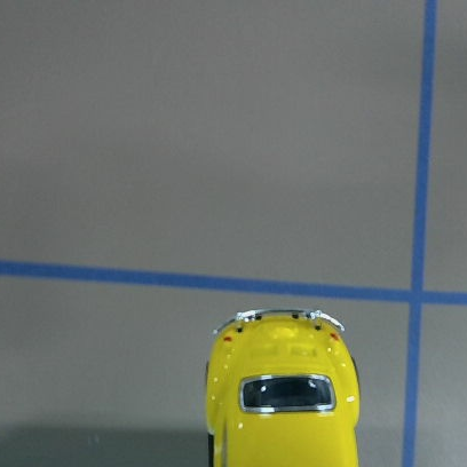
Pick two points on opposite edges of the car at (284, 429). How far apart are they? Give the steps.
Physical size ≈ 4.4 cm
Edge pixels: (207, 429), (354, 429)
Size in the image = 354 - 207 = 147 px
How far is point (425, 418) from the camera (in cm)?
40.4
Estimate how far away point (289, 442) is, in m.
0.146
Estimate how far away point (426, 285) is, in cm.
40.6
